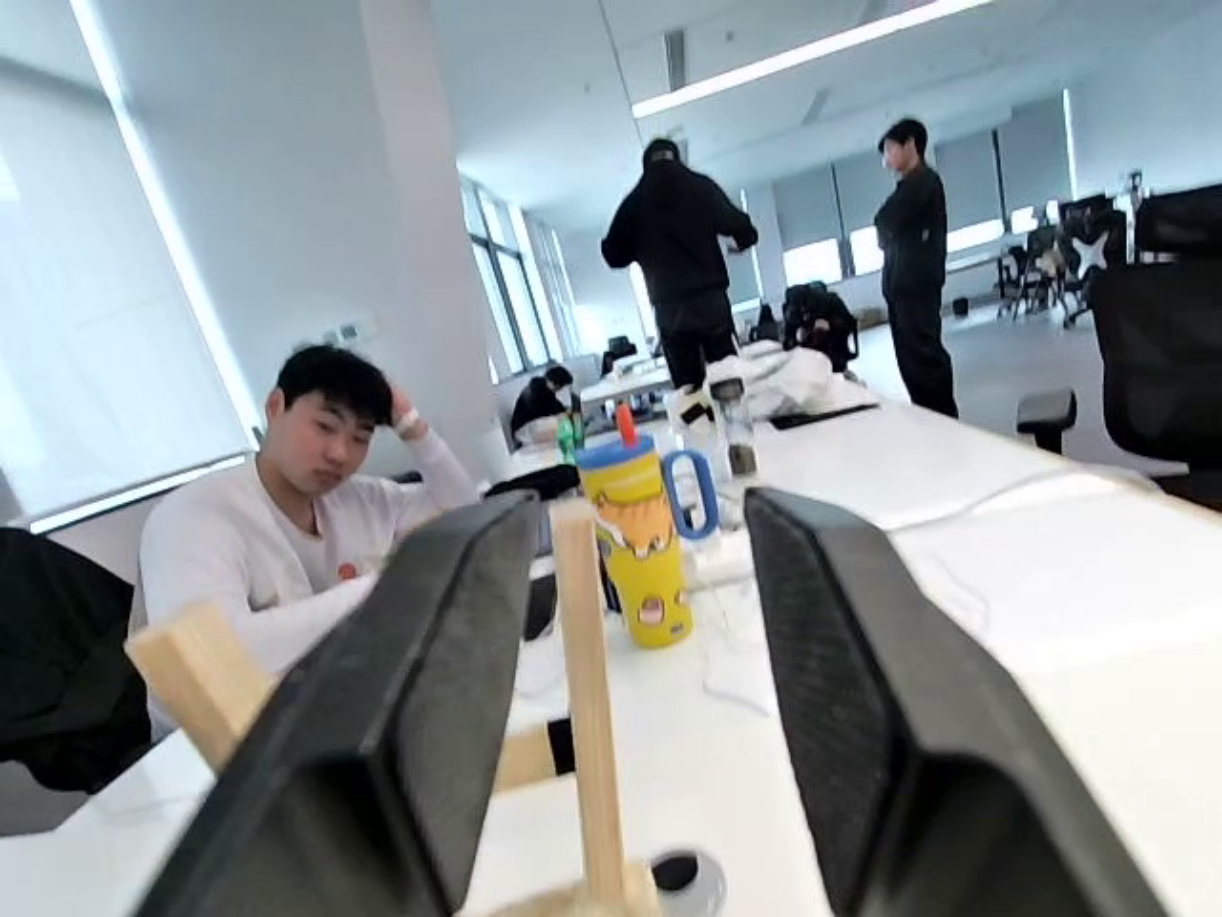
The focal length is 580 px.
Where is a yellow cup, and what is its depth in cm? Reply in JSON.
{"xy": [625, 478], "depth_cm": 55.1}
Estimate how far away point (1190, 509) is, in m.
0.572
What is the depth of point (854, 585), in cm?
6.3
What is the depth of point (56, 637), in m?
1.114
